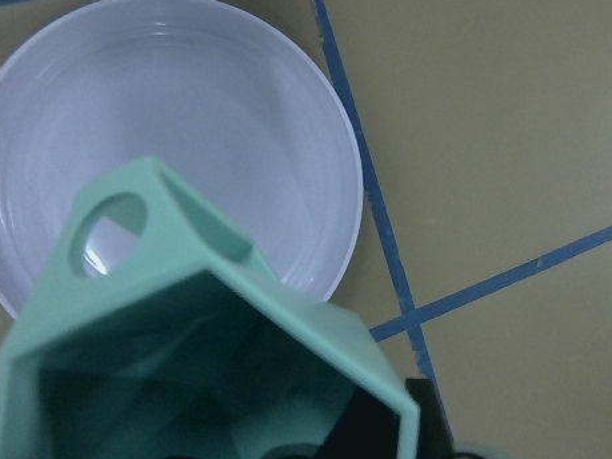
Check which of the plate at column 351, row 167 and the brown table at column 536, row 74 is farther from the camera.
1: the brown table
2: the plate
1: the brown table
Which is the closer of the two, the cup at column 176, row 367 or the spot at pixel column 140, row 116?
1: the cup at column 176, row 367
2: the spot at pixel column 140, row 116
1: the cup at column 176, row 367
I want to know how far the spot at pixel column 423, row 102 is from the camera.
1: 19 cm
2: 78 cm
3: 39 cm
3: 39 cm
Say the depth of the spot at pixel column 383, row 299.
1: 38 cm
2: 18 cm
1: 38 cm
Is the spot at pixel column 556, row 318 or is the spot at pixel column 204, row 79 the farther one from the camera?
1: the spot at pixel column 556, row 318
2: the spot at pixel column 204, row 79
1: the spot at pixel column 556, row 318
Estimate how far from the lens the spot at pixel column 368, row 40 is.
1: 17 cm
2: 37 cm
2: 37 cm
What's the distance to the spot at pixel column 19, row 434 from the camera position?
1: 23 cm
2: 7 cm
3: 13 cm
3: 13 cm
